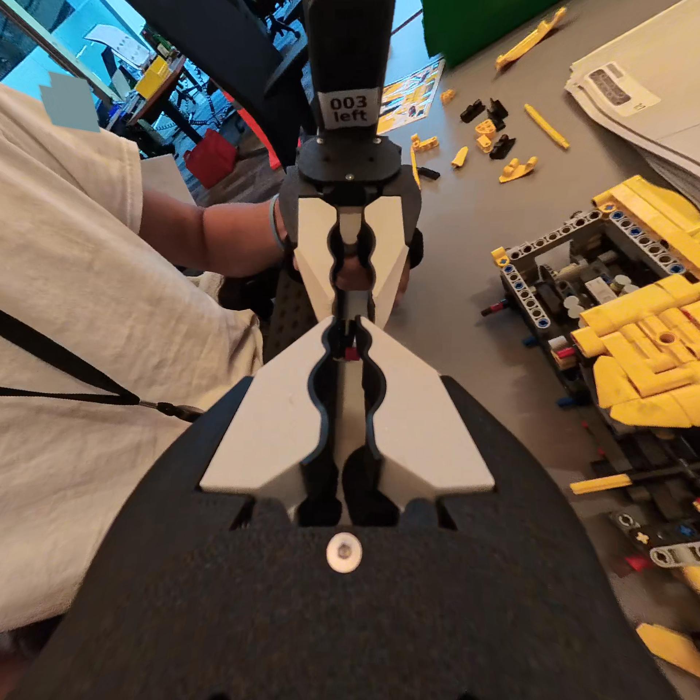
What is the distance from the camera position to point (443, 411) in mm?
82

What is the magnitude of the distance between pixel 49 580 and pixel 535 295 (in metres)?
0.415

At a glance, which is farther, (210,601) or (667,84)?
(667,84)

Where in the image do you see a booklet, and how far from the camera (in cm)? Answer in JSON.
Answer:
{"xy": [412, 95], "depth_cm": 42.8}

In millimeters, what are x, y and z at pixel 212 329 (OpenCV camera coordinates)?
(-163, -24, 347)

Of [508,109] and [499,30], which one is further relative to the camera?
[499,30]

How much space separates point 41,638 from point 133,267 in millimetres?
330

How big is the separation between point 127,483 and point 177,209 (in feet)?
1.118

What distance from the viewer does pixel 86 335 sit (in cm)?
25.2

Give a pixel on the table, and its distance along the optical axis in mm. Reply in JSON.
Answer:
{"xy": [473, 247], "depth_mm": 276}

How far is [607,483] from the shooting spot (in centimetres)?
14.0

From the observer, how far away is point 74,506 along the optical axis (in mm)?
233

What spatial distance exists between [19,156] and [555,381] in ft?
1.465

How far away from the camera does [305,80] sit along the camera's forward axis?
191.8 cm

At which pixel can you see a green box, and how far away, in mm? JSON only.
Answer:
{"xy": [473, 26], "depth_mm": 362}

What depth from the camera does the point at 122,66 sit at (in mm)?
3270

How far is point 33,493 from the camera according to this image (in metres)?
0.217

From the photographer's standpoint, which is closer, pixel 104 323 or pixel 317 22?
pixel 317 22

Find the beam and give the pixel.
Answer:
[345, 340]

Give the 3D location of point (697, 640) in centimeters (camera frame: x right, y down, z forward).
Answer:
(14.8, 12.4, 12.5)

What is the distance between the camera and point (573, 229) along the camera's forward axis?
0.630ft
